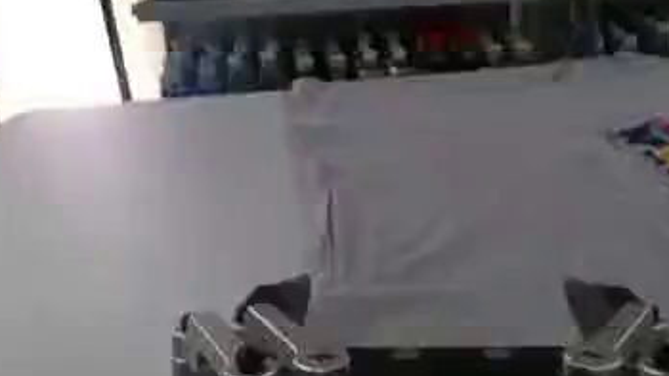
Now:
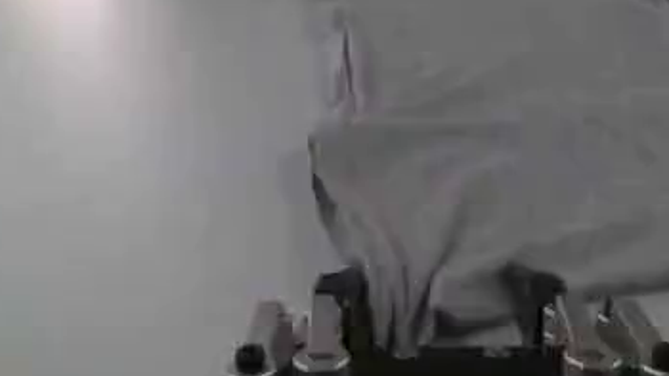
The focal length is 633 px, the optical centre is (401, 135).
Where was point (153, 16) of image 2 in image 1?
[154, 174]
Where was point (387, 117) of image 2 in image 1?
[362, 285]
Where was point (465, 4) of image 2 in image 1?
[440, 155]
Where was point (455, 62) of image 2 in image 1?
[428, 220]
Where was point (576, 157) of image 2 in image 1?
[532, 324]
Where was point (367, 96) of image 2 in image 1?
[346, 261]
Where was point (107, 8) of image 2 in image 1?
[112, 166]
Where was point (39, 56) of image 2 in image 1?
[48, 221]
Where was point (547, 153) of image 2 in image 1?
[506, 321]
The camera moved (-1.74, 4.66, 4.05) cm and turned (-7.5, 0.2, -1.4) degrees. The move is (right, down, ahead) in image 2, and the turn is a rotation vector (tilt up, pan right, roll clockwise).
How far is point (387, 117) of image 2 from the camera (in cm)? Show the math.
Match in image 1: (362, 285)
Lens distortion: small
Without the rotation = (362, 285) rotated by (7.5, -0.2, 1.4) degrees = (358, 199)
Shift in y = 199 − 117 = 82 px
Pixels from centre = 199 − 135 = 64 px
Depth = (focal length × move down − pixels from centre × move ahead) / shift = (633 × 4.66 − 64 × 4.05) / 82 = (2949.78 − 259.2) / 82 = 2690.58 / 82 = 32.8 cm
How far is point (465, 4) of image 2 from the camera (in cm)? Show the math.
Match in image 1: (440, 155)
Lens distortion: small
Without the rotation = (440, 155) rotated by (7.5, -0.2, 1.4) degrees = (438, 73)
Shift in y = 73 − 4 = 69 px
Pixels from centre = 73 − 135 = -62 px
Depth = (focal length × move down − pixels from centre × move ahead) / shift = (633 × 4.66 − (-62) × 4.05) / 69 = (2949.78 − (-251.1)) / 69 = 3200.88 / 69 = 46.4 cm
